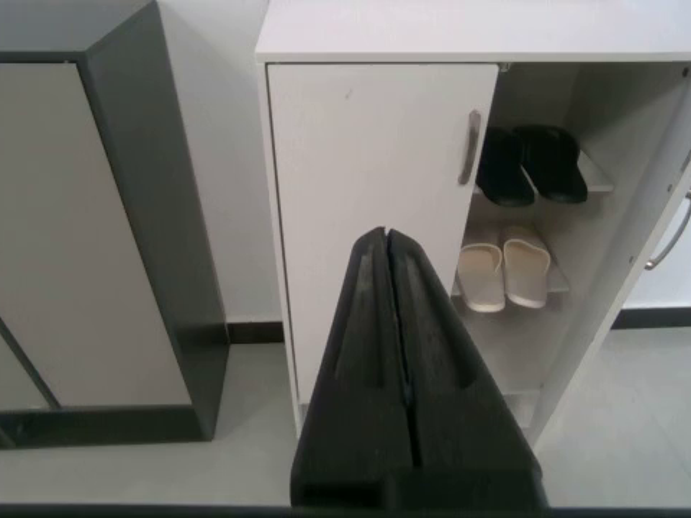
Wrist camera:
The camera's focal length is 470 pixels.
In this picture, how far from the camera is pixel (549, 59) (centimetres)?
About 48.0 centimetres.
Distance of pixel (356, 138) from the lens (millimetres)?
About 522 millimetres.
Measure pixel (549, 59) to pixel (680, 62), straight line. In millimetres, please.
About 175 millimetres.
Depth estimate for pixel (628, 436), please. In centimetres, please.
About 97.9 centimetres.
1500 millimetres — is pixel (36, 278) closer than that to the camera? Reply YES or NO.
YES.
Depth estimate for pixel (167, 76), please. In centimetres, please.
About 70.8 centimetres.
